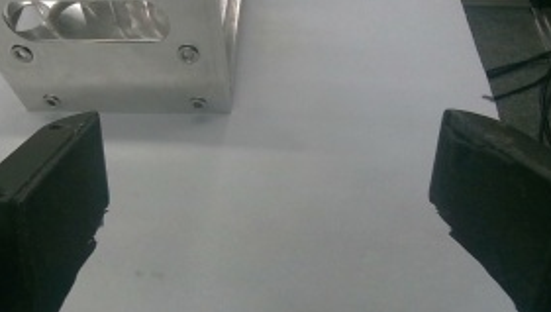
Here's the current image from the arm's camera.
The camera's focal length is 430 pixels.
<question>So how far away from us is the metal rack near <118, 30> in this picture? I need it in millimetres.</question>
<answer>161 millimetres.</answer>
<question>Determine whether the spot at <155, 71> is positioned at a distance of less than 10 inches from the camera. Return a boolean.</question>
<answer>True</answer>
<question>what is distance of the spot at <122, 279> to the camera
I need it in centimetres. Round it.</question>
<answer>15 centimetres.</answer>
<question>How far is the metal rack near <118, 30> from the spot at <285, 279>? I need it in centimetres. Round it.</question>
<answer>11 centimetres.</answer>
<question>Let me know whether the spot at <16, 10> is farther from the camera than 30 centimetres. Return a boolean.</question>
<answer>False</answer>
